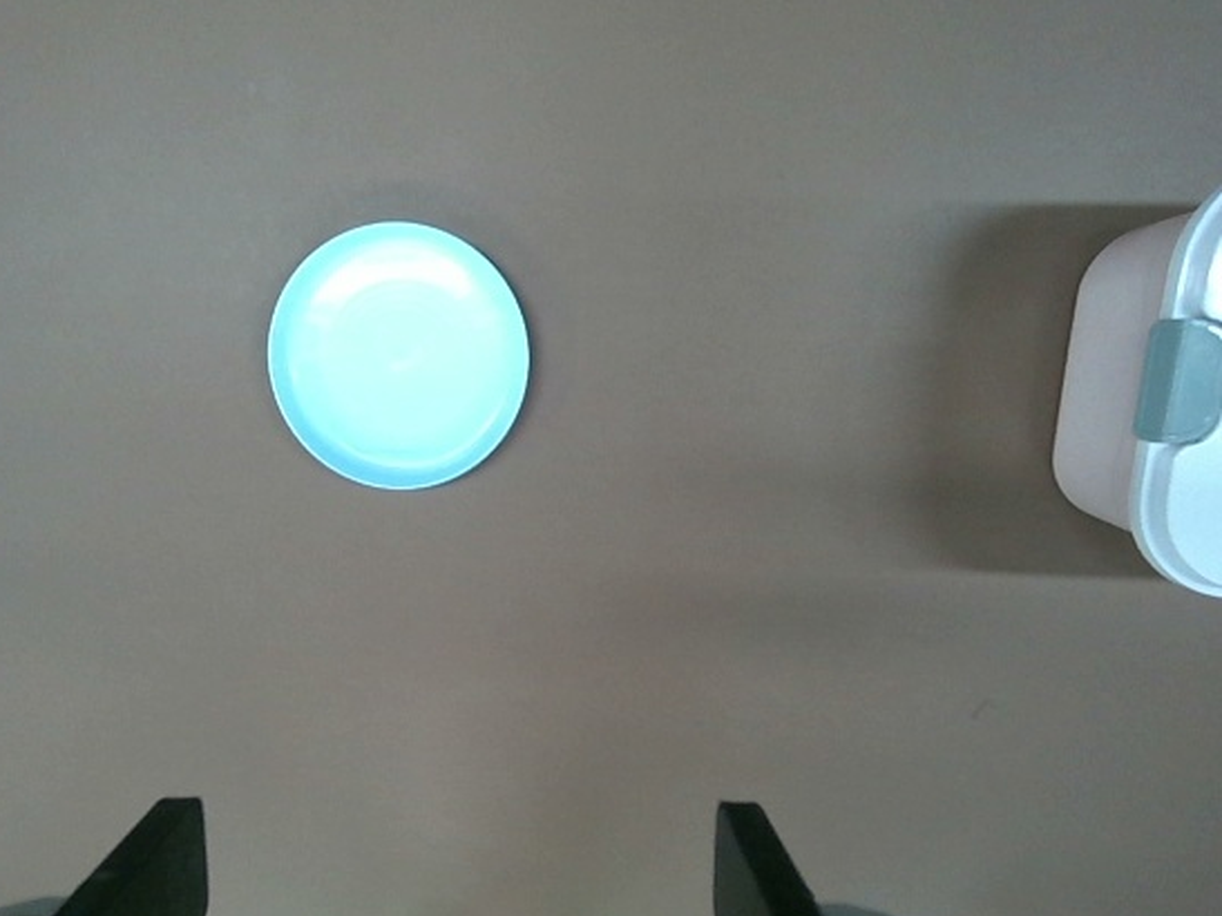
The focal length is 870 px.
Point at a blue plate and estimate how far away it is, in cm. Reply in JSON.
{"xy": [401, 329], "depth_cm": 61.4}
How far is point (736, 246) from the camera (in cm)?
59.5
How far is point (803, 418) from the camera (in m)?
0.62
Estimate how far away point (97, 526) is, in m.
0.67
